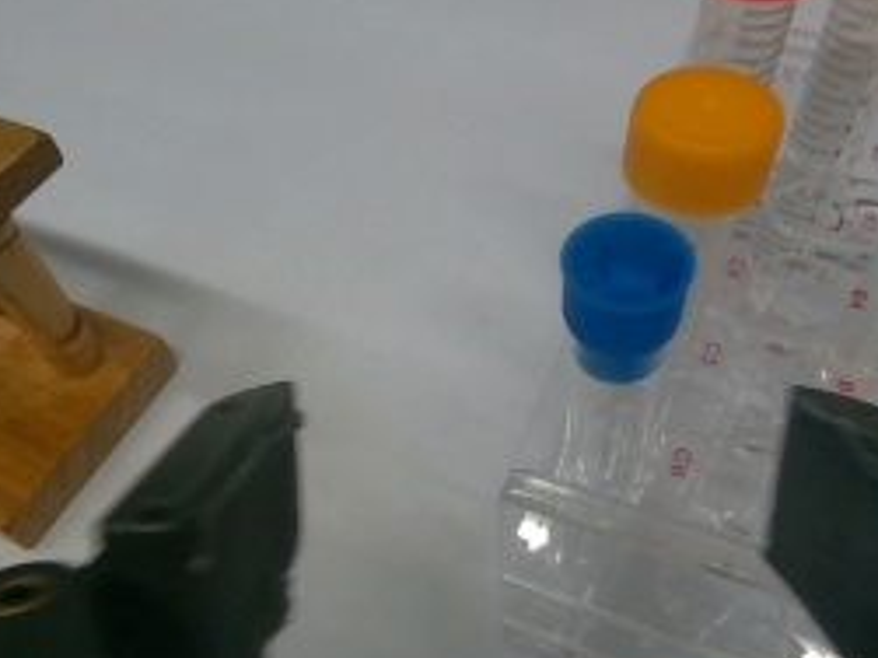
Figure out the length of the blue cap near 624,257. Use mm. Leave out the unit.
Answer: 22
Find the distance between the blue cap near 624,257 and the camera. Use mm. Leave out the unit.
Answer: 95
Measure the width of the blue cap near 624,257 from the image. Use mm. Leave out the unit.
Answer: 14
